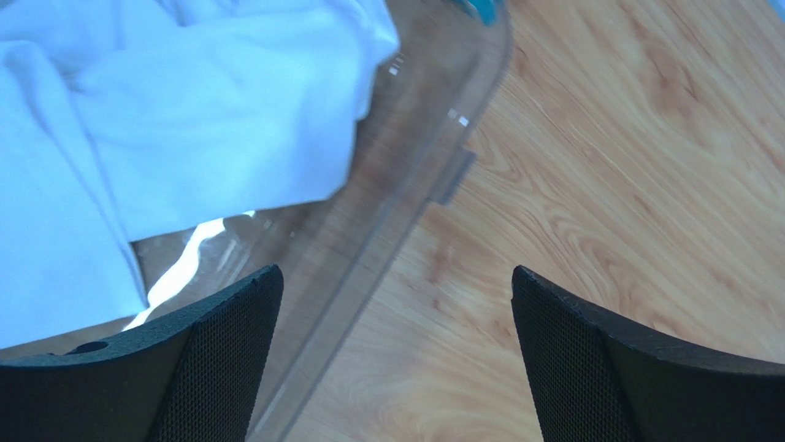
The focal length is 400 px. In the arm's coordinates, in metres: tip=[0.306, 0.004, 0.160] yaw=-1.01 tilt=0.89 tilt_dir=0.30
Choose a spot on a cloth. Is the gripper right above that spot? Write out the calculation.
Cloth: pixel (184, 103)
Going straight down, the gripper lands at: (335, 246)
Offset right in the picture ≈ -0.094 m
Offset up in the picture ≈ 0.086 m
Picture right, in the arm's axes = (cos(yaw), sin(yaw)) = (cos(-1.01), sin(-1.01)) = (0.532, -0.847)
Picture up, in the arm's axes = (-sin(yaw), cos(yaw)) = (0.847, 0.532)
Move = offset right × picture right + offset up × picture up = -0.094 × (0.532, -0.847) + 0.086 × (0.847, 0.532) = (0.023, 0.125) m
Target = tip + move = (0.306, 0.004) + (0.023, 0.125) = (0.329, 0.129) m
Length of the move = √(0.023² + 0.125²) = 0.127 m
Lined up (within 0.02 m)? 0.127 ≥ 0.02, so no
